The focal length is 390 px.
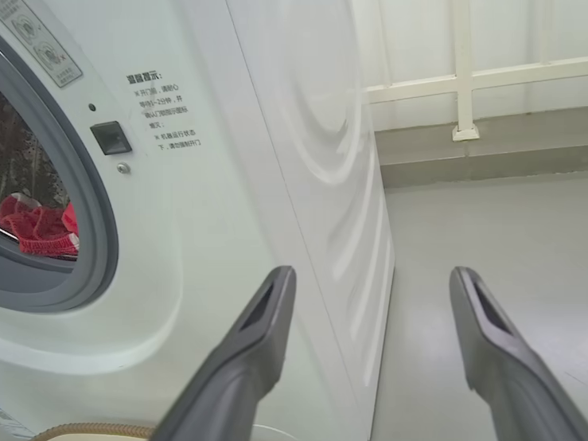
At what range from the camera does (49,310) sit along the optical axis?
0.445 m

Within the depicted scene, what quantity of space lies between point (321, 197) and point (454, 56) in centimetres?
78.7

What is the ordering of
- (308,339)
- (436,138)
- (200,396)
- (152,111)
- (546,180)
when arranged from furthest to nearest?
1. (436,138)
2. (546,180)
3. (308,339)
4. (152,111)
5. (200,396)

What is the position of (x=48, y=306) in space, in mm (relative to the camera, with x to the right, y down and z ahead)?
(-246, 87, 435)

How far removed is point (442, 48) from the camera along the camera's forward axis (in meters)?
0.941

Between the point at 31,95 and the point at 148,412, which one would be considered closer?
the point at 31,95

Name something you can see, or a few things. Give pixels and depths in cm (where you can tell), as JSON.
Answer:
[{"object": "white railing", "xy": [465, 71], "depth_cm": 90.2}, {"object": "machine", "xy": [372, 278]}]

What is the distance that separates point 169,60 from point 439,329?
0.576 meters

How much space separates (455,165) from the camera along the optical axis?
0.948 m

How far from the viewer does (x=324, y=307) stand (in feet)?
1.223

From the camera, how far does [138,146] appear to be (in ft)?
0.939

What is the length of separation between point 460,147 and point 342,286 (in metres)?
0.709

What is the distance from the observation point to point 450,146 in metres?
0.985

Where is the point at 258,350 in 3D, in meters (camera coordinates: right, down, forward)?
(-0.007, 0.026, 0.080)

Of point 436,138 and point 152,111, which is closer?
point 152,111

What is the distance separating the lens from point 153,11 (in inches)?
8.32

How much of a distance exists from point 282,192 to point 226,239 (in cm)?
5.4

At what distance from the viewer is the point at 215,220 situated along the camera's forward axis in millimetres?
282
